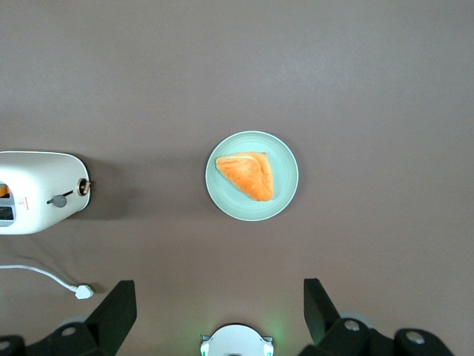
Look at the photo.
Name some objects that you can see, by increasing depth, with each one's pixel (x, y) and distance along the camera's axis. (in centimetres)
white toaster: [38, 190], 50.1 cm
light blue plate: [235, 204], 64.0 cm
white power plug: [84, 291], 68.8 cm

